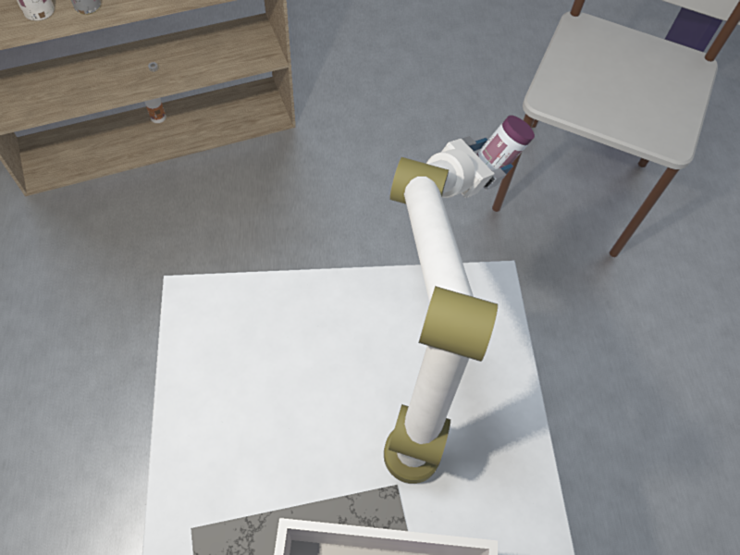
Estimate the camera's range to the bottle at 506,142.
1.20 m
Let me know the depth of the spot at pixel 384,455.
1.08 m
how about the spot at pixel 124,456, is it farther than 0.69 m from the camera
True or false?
true
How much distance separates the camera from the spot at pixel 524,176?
2.20 m
